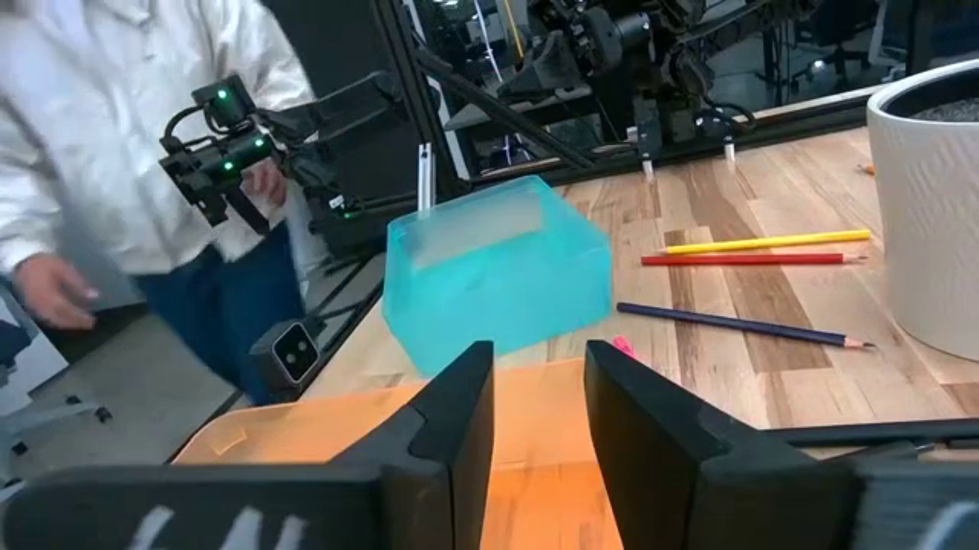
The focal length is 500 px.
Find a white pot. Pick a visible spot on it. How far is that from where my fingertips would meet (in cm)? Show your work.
Where the fingertips would meet: at (546, 360), depth ≈ 10.9 cm
White pot: at (926, 152), depth ≈ 23.4 cm
Ahead = object depth - fingertip depth = 23.4 - 10.9 = 12.5 cm
Right of the fingertips ≈ 19.3 cm
Down from the fingertips ≈ -7.8 cm
Total distance = √(ahead² + right² + down²) = √(12.5² + 19.3² + (-7.8)²) = 24.3 cm
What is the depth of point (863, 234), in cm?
40.7
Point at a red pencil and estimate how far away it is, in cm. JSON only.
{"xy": [722, 258], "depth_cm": 43.4}
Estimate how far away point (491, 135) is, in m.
0.865
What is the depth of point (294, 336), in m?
0.438
